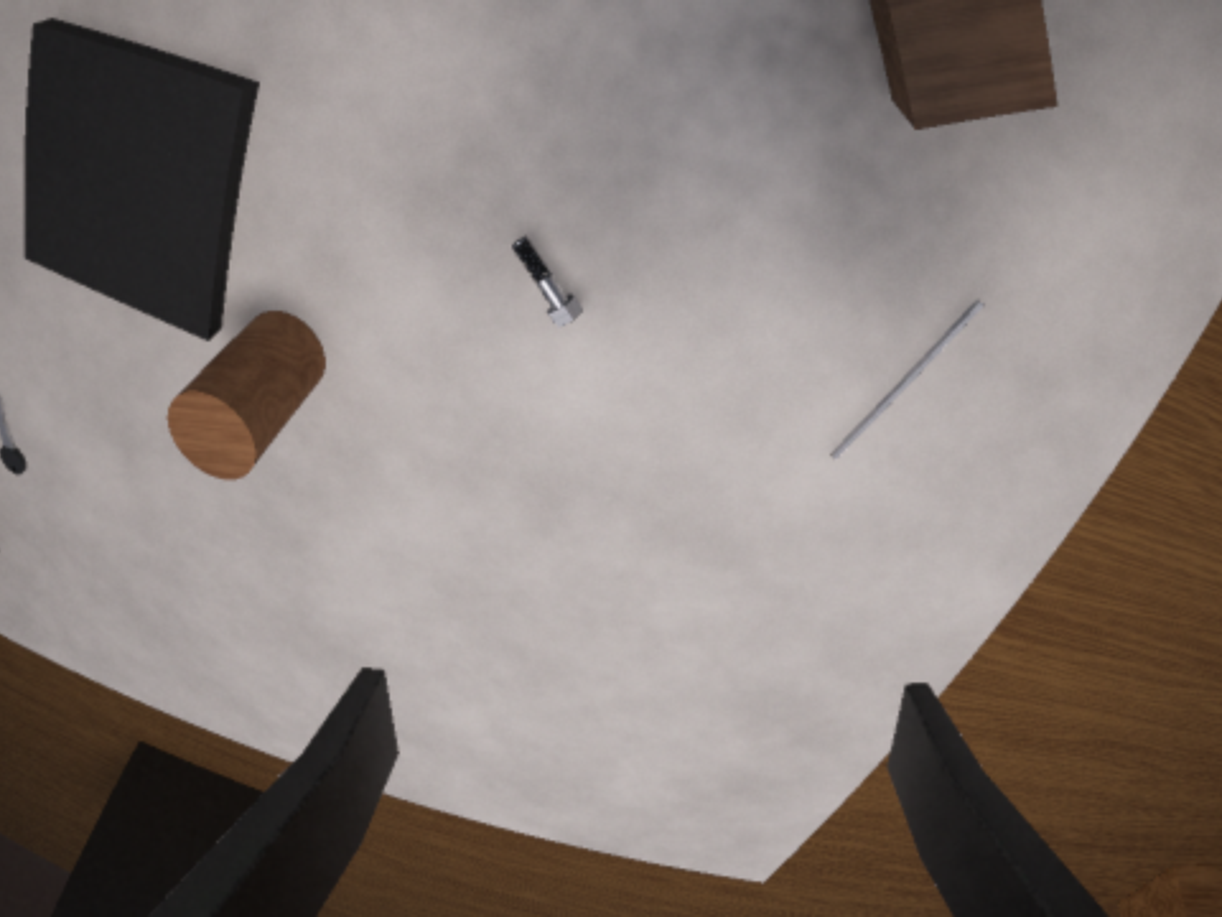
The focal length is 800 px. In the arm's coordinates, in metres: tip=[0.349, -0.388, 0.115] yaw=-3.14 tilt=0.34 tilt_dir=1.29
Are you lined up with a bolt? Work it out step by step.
Bolt: pixel (548, 284)
Spot straight below the gripper: (699, 335)
Gap right in the picture ≈ -0.045 m
Gap up in the picture ≈ 0.017 m
Picture right, in the arm's axes = (cos(yaw), sin(yaw)) = (cos(-3.14), sin(-3.14)) = (-1.000, -0.002)
Picture up, in the arm's axes = (-sin(yaw), cos(yaw)) = (0.002, -1.000)
Move = gap right * picture right + gap up * picture up = -0.045 * (-1.000, -0.002) + 0.017 * (0.002, -1.000) = (0.045, -0.017) m
Goal = tip + move = (0.349, -0.388) + (0.045, -0.017) = (0.394, -0.405) m
Length of the move = sqrt(0.045^2 + (-0.017)^2) = 0.048 m
Lined up (within 0.02 m)? 0.048 >= 0.02, so no
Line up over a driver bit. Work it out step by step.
Driver bit: pixel (907, 378)
Spot straight below the gripper: (699, 335)
Gap right in the picture ≈ 0.068 m
Gap up in the picture ≈ -0.007 m
Picture right, in the arm's axes = (cos(yaw), sin(yaw)) = (cos(-3.14), sin(-3.14)) = (-1.000, -0.002)
Picture up, in the arm's axes = (-sin(yaw), cos(yaw)) = (0.002, -1.000)
Move = gap right * picture right + gap up * picture up = 0.068 * (-1.000, -0.002) + (-0.007) * (0.002, -1.000) = (-0.068, 0.007) m
Goal = tip + move = (0.349, -0.388) + (-0.068, 0.007) = (0.281, -0.381) m
Length of the move = sqrt((-0.068)^2 + 0.007^2) = 0.068 m
Already lined up (within 0.02 m)? 0.068 >= 0.02, so no
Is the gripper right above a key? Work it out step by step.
Key: pixel (8, 444)
Spot straight below the gripper: (699, 335)
Gap right in the picture ≈ -0.341 m
Gap up in the picture ≈ -0.074 m
Picture right, in the arm's axes = (cos(yaw), sin(yaw)) = (cos(-3.14), sin(-3.14)) = (-1.000, -0.002)
Picture up, in the arm's axes = (-sin(yaw), cos(yaw)) = (0.002, -1.000)
Move = gap right * picture right + gap up * picture up = -0.341 * (-1.000, -0.002) + (-0.074) * (0.002, -1.000) = (0.341, 0.075) m
Goal = tip + move = (0.349, -0.388) + (0.341, 0.075) = (0.690, -0.313) m
Length of the move = sqrt(0.341^2 + 0.075^2) = 0.349 m
Lined up (within 0.02 m)? 0.349 >= 0.02, so no
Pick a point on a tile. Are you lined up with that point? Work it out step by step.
Tile: pixel (133, 171)
Spot straight below the gripper: (699, 335)
Gap right in the picture ≈ -0.190 m
Gap up in the picture ≈ 0.058 m
Picture right, in the arm's axes = (cos(yaw), sin(yaw)) = (cos(-3.14), sin(-3.14)) = (-1.000, -0.002)
Picture up, in the arm's axes = (-sin(yaw), cos(yaw)) = (0.002, -1.000)
Move = gap right * picture right + gap up * picture up = -0.190 * (-1.000, -0.002) + 0.058 * (0.002, -1.000) = (0.190, -0.058) m
Goal = tip + move = (0.349, -0.388) + (0.190, -0.058) = (0.539, -0.446) m
Length of the move = sqrt(0.190^2 + (-0.058)^2) = 0.199 m
Lined up (within 0.02 m)? 0.199 >= 0.02, so no
